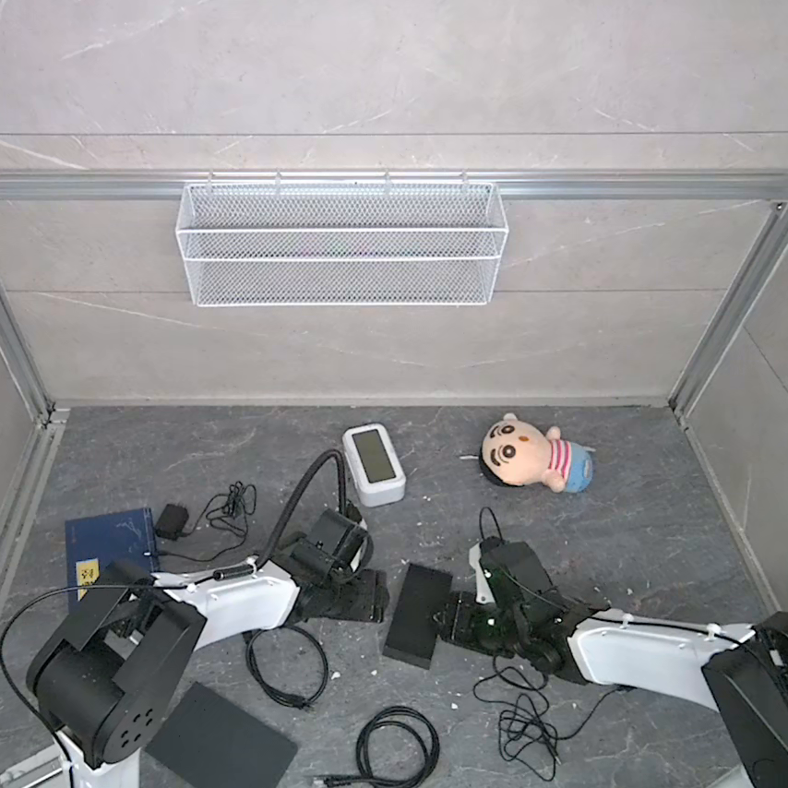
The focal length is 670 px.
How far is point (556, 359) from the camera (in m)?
1.198
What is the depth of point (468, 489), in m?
1.117
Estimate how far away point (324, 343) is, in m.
1.174
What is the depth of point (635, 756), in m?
0.844
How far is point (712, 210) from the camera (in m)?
0.986
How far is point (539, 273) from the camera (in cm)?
105.3
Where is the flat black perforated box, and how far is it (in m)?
(227, 752), 0.843 m
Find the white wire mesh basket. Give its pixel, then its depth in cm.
(232, 253), 90.4 cm
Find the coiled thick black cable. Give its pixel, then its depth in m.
(398, 714), 0.872 m
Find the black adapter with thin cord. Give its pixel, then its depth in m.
(231, 512), 1.073 m
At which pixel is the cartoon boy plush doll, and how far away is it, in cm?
(513, 452), 105.7 cm
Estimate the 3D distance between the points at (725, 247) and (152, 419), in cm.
98.1
